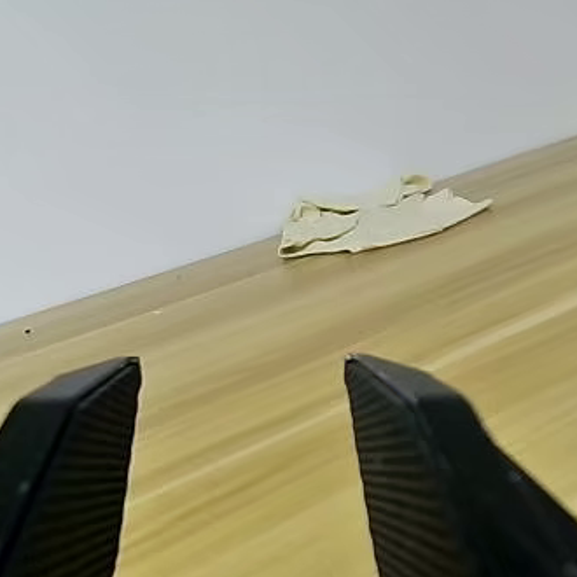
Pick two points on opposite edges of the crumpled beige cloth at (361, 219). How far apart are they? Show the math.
Physical span ≈ 21.5 cm
Edges: (280, 238), (461, 196)
Span in the image = √((461 - 280)² + (238 - 196)²) = 186 px
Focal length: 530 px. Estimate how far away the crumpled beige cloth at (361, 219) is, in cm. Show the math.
Depth = focal length · physical span / span in the image = 530 · 21.5 / 186 = 61.3 cm
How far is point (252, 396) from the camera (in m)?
0.324
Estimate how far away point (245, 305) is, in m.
0.486
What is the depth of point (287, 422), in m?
0.287
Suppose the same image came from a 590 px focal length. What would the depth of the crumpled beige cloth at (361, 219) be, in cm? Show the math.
Depth = focal length · physical span / span in the image = 590 · 21.5 / 186 = 68.2 cm
